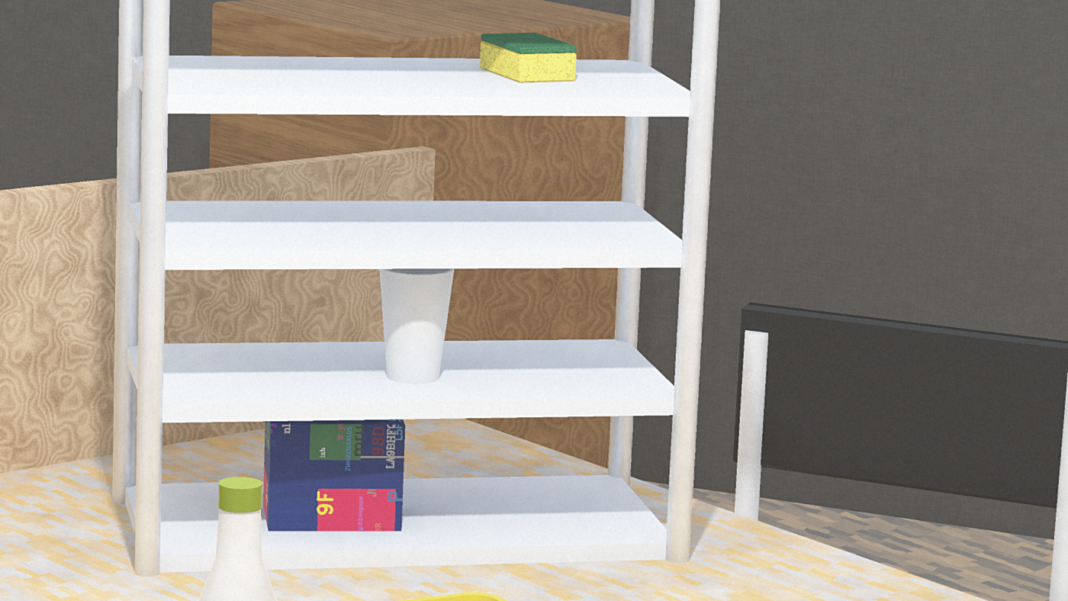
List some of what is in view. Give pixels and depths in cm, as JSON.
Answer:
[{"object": "cup", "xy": [415, 322], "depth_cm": 277.8}]

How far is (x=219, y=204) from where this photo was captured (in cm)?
286.9

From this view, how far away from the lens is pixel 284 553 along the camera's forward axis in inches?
107.92

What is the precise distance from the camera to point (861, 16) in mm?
5728

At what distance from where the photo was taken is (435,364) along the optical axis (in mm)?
2800

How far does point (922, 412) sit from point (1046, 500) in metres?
0.17

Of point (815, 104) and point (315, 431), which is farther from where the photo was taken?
point (815, 104)

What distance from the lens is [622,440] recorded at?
3.01 m

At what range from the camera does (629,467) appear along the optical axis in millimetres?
3019

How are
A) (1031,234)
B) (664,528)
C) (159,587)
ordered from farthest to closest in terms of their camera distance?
(1031,234)
(664,528)
(159,587)

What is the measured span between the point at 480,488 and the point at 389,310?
0.25m

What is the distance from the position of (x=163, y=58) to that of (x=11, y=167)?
3.88 metres

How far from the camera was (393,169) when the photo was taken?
10.623ft

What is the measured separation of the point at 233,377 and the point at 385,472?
0.518 ft

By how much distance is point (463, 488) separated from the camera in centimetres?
295.7

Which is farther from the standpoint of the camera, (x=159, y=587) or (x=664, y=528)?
(x=664, y=528)

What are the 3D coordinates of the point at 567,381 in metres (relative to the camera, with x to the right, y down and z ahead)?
(0.030, 0.072, 2.827)

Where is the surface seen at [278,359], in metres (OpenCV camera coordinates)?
(-0.230, 0.053, 2.861)
